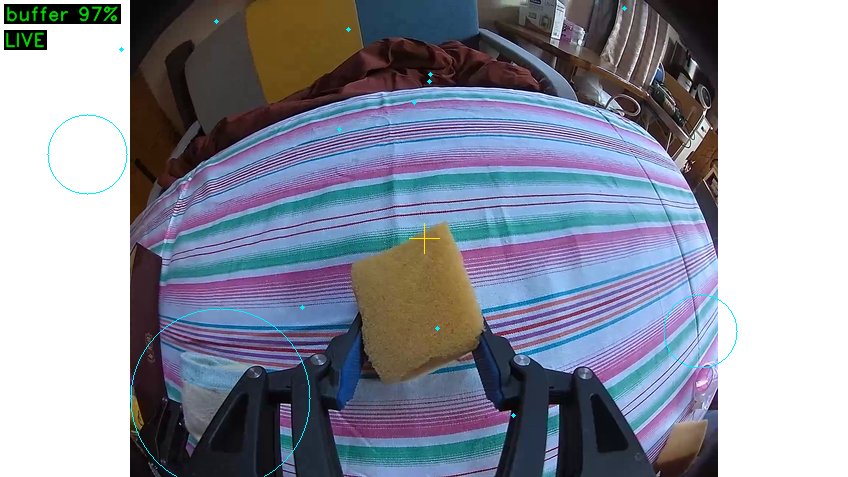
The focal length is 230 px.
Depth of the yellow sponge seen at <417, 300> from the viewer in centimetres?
9.5 centimetres.

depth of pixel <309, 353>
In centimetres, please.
12.0 centimetres.

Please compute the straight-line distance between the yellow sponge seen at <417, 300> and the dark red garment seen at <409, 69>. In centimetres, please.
43.0 centimetres.

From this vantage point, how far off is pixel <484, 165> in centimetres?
16.9 centimetres.

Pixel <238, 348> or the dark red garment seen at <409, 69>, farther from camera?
The dark red garment seen at <409, 69>.

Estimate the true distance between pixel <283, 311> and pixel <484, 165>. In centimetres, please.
18.7 centimetres.

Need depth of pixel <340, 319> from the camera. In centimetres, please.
12.8 centimetres.

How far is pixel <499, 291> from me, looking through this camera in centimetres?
13.1 centimetres.

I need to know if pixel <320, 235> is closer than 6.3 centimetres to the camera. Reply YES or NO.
NO.

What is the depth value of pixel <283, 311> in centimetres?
13.1 centimetres.

